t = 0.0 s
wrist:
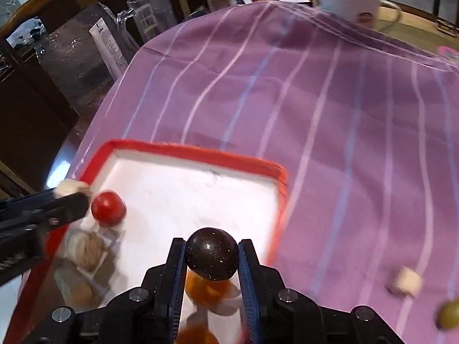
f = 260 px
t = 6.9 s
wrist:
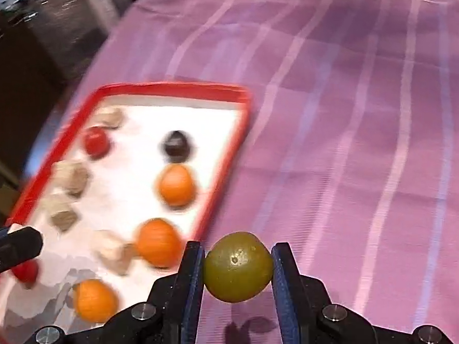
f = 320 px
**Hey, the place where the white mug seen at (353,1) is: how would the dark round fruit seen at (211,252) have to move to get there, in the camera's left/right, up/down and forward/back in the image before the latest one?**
right by 19 cm, up by 27 cm and forward by 14 cm

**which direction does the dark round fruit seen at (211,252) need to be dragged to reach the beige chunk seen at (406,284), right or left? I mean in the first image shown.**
right

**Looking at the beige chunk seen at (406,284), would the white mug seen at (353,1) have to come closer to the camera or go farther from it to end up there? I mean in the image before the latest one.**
closer

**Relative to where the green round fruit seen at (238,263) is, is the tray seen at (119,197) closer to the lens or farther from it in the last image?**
farther

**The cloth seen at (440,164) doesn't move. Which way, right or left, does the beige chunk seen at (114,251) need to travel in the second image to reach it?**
right

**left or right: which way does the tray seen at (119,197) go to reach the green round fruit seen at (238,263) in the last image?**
right

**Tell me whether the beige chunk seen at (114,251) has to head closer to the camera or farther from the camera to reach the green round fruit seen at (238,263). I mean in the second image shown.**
closer

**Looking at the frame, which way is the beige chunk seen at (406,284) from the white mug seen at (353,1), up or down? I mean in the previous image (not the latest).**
down

